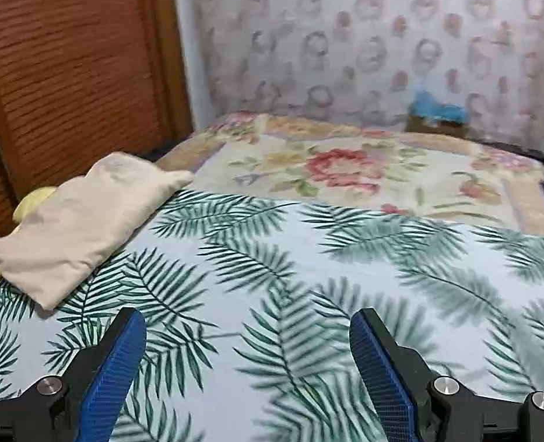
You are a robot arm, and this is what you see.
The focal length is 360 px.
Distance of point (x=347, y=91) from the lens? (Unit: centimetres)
It's about 187.4 cm away.

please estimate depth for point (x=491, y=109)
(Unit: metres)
Roughly 1.586 m.

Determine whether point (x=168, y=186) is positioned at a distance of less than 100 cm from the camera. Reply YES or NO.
YES

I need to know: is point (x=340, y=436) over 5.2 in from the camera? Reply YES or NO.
YES

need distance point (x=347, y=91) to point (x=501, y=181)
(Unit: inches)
approx 43.6 in

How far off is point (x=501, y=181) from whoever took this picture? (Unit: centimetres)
I'd say 98.6 cm.

